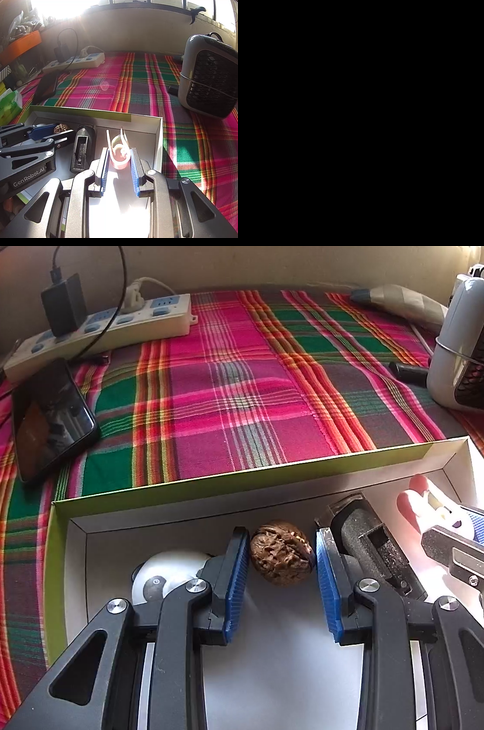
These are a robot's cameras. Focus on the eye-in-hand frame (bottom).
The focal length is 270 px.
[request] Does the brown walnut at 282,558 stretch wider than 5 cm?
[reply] nope
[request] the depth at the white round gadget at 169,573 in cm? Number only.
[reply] 9
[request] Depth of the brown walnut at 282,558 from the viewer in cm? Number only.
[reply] 11
